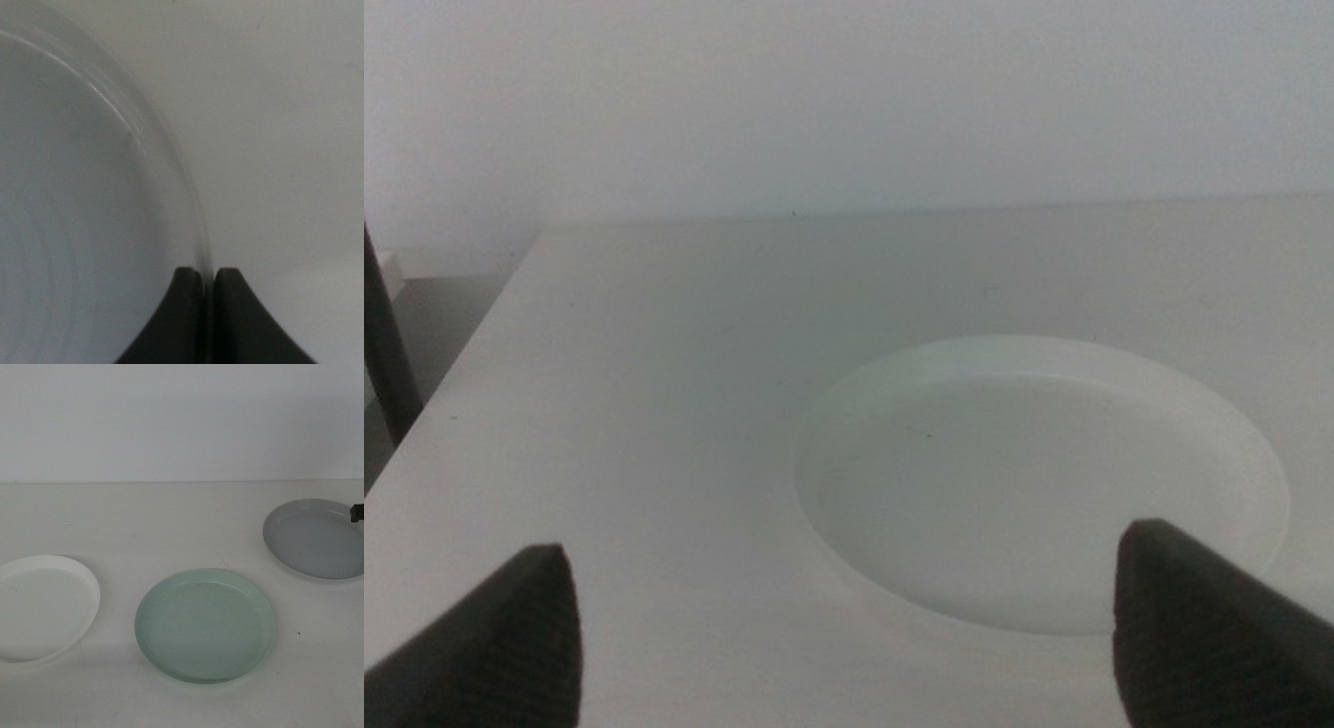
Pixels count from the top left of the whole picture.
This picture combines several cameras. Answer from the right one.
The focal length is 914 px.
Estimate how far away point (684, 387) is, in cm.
45.9
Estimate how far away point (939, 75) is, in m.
0.59
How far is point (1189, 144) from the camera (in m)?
0.60
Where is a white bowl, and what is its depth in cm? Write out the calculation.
Location: (1046, 475)
Edge pixels: (797, 452), (1285, 519)
Apparent span = √((1285 - 797)² + (519 - 452)²) = 493 px
Real span ≈ 18.9 cm
Distance = focal length · real span / apparent span = 914 · 18.9 / 493 = 35.0 cm
